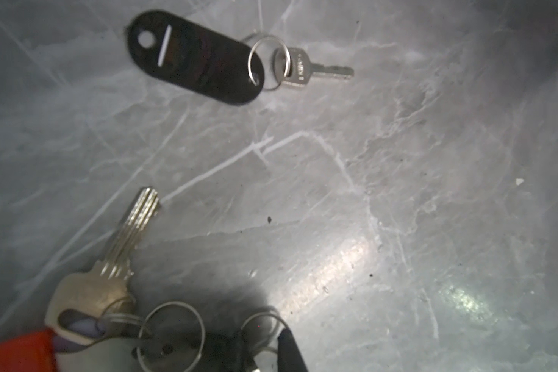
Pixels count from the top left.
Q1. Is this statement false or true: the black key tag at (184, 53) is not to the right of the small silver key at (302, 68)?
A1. True.

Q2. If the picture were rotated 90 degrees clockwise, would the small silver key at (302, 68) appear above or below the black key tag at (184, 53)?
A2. Below.

